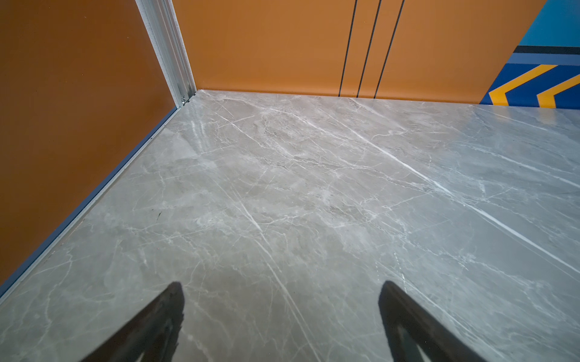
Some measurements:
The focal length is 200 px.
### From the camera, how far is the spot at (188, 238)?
0.193 m.

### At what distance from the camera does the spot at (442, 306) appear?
0.154 m.

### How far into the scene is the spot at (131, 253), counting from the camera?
0.183 m.

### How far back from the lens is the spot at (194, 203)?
0.221 m.

